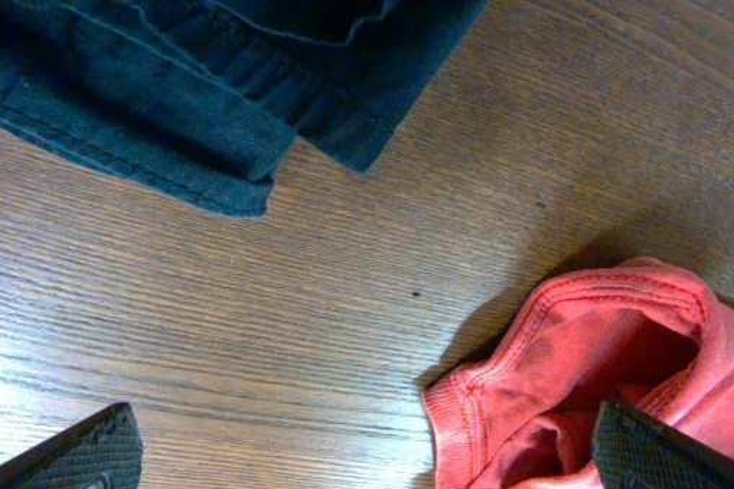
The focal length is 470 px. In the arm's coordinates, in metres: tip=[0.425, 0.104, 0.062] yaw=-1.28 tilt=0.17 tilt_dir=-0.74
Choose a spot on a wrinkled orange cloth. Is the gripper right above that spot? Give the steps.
Wrinkled orange cloth: pixel (623, 332)
Where the gripper would land: (338, 284)
Gap right in the picture ~ 0.103 m
Gap up in the picture ~ -0.018 m
Picture right, in the arm's axes = (cos(yaw), sin(yaw)) = (cos(-1.28), sin(-1.28)) = (0.287, -0.958)
Picture up, in the arm's axes = (-sin(yaw), cos(yaw)) = (0.958, 0.287)
Move = gap right * picture right + gap up * picture up = 0.103 * (0.287, -0.958) + (-0.018) * (0.958, 0.287) = (0.012, -0.104) m
Target = tip + move = (0.425, 0.104) + (0.012, -0.104) = (0.437, 0.000) m
Distance to move = sqrt(0.012**2 + (-0.104)**2) = 0.105 m
Lined up (within 0.02 m)? 0.105 >= 0.02, so no
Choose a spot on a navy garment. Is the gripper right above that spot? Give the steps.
Navy garment: pixel (169, 91)
Where the gripper would land: (338, 284)
Gap right in the picture ~ -0.037 m
Gap up in the picture ~ 0.063 m
Picture right, in the arm's axes = (cos(yaw), sin(yaw)) = (cos(-1.28), sin(-1.28)) = (0.287, -0.958)
Picture up, in the arm's axes = (-sin(yaw), cos(yaw)) = (0.958, 0.287)
Move = gap right * picture right + gap up * picture up = -0.037 * (0.287, -0.958) + 0.063 * (0.958, 0.287) = (0.050, 0.054) m
Target = tip + move = (0.425, 0.104) + (0.050, 0.054) = (0.475, 0.158) m
Distance to move = sqrt(0.050**2 + 0.054**2) = 0.074 m
Lined up (within 0.02 m)? 0.074 >= 0.02, so no
